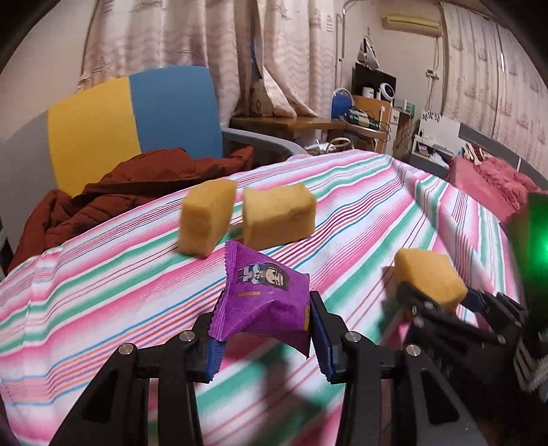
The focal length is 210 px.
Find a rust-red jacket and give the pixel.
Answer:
(113, 196)

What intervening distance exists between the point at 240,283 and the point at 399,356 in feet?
0.252

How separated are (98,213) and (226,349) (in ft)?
1.240

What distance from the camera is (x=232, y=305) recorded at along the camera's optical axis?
87 millimetres

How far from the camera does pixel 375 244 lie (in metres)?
0.222

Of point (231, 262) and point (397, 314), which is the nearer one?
point (231, 262)

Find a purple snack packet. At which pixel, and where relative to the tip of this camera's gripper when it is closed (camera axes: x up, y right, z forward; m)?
[265, 295], offset (0.011, -0.001, -0.043)

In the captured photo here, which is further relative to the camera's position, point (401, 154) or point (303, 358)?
point (401, 154)

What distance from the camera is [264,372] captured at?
11.8cm

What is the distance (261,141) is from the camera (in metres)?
0.680

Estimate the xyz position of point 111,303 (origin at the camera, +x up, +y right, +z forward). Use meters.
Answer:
(-0.059, -0.146, 0.148)

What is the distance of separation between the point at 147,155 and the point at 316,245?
43.4cm

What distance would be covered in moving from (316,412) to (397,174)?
49.6cm

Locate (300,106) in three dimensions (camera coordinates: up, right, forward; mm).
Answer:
(790, 185, 1066)

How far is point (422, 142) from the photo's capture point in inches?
69.72

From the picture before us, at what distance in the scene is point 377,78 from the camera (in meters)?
1.494

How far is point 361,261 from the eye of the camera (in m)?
0.200

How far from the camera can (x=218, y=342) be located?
76 millimetres

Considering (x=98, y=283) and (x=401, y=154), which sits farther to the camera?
(x=401, y=154)

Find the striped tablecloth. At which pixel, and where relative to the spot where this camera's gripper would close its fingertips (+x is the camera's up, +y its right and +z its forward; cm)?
(103,288), offset (-1.4, -16.7, 2.9)
